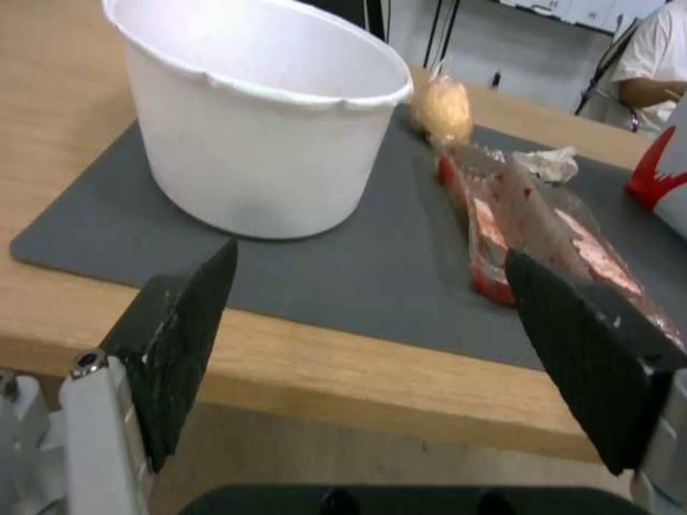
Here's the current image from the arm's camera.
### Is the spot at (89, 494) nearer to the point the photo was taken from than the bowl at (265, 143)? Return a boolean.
true

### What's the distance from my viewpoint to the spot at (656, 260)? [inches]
15.4 in

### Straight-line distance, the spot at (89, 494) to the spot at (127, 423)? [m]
0.015 m

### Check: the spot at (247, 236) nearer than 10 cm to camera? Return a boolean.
false

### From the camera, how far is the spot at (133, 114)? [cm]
34.4 cm

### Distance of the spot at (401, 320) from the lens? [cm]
24.2 cm

